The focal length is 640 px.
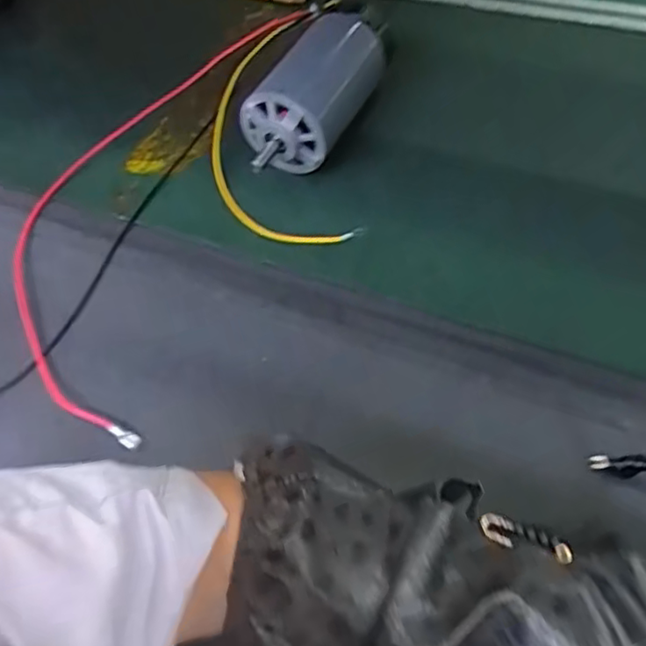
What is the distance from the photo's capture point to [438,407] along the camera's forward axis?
42.4cm

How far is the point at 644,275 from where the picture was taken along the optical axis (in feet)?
1.54

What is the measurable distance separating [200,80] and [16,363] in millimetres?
317

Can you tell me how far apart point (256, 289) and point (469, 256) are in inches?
6.42

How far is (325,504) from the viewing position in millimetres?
306

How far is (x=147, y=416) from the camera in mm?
442

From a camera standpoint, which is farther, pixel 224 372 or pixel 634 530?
pixel 224 372

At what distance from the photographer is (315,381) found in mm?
447

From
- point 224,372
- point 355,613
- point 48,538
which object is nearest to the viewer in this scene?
point 48,538

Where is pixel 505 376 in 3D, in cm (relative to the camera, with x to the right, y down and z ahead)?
(12.2, 3.6, 42.9)

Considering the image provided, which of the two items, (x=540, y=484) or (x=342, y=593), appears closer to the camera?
(x=342, y=593)

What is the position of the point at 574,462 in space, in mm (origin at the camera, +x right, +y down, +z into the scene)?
(154, 86, 395)

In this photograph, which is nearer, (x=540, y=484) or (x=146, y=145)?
(x=540, y=484)

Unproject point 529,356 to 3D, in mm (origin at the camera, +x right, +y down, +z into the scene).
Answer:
(139, 23, 433)

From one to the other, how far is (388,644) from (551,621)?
0.07 metres

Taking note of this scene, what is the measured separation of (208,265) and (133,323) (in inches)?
2.91

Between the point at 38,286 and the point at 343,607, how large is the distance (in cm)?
36.6

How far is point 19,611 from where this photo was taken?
21.5 cm

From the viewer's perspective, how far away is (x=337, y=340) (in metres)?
0.46

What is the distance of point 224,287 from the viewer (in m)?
0.50

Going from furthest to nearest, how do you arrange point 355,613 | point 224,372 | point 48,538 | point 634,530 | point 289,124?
point 289,124, point 224,372, point 634,530, point 355,613, point 48,538

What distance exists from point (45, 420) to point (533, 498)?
1.075 feet

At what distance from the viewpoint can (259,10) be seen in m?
0.77
